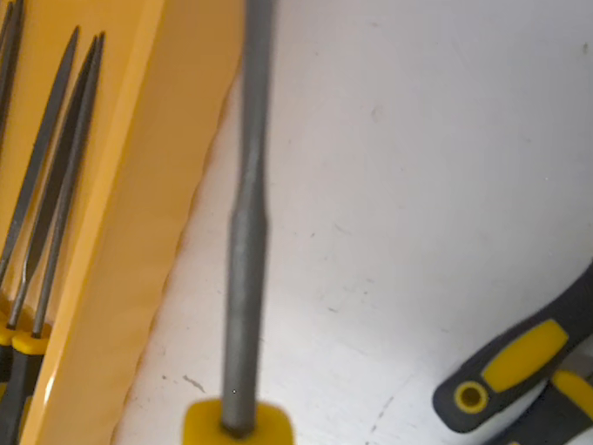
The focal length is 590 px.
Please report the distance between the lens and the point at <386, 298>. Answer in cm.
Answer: 19.2
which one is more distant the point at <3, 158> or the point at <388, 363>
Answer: point at <3, 158>
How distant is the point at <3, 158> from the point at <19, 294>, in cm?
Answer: 5.8
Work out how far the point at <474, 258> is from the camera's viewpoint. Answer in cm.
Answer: 18.5
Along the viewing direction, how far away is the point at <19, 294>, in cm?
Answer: 23.4
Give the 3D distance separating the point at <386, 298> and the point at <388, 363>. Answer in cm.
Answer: 1.9
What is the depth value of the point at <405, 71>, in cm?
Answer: 19.7
